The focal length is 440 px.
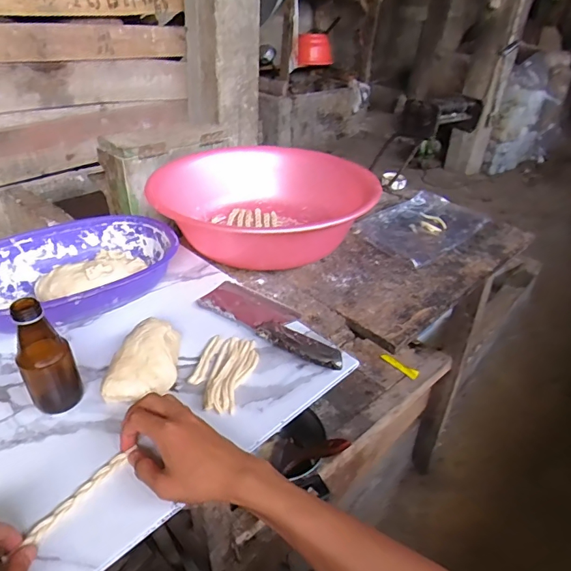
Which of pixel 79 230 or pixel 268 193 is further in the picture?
pixel 268 193

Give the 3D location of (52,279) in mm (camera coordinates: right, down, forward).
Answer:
(-329, -9, 619)

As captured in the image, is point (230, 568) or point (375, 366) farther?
point (375, 366)

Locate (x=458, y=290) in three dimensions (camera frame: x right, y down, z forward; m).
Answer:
(0.292, 0.008, 0.738)

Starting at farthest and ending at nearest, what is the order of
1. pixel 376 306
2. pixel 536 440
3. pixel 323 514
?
1. pixel 536 440
2. pixel 376 306
3. pixel 323 514

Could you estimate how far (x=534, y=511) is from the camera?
5.278 feet

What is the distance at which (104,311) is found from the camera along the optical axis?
60.1 centimetres

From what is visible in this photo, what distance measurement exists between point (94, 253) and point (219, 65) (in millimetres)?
1475

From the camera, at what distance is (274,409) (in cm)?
50.3

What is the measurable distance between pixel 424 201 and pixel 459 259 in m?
0.222

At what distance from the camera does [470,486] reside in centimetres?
132.9

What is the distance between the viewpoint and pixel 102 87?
1.795 metres

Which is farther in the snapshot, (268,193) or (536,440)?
(536,440)

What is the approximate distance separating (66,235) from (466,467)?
1274 mm

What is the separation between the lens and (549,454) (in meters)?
1.549

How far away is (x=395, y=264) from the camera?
0.810 metres

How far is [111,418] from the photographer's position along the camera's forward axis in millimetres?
481

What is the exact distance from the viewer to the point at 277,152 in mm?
965

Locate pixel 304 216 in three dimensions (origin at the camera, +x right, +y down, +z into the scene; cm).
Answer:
(4.2, -14.8, 94.5)

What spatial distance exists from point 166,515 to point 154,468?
0.043m

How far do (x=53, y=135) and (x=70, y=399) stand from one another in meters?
1.544

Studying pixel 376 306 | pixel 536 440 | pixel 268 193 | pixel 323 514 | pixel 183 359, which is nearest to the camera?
pixel 323 514

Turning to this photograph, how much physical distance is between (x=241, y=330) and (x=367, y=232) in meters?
0.402
